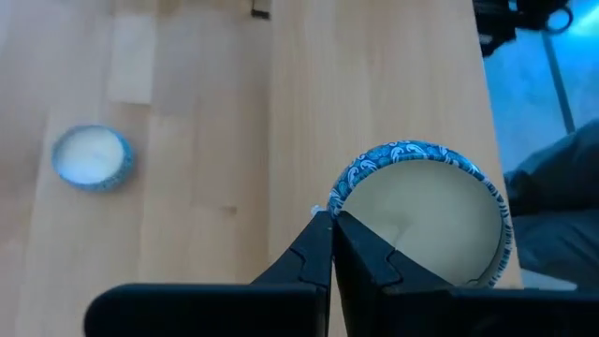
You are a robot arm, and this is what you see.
The z-distance from the camera to the blue-patterned candle stick holder @ (x=421, y=211) is 11 cm.
The small blue-rimmed cream holder @ (x=90, y=155) appears at a camera distance of 28 cm.
From the viewpoint of this photo, the spot at pixel (x=502, y=58) is 169 cm away.
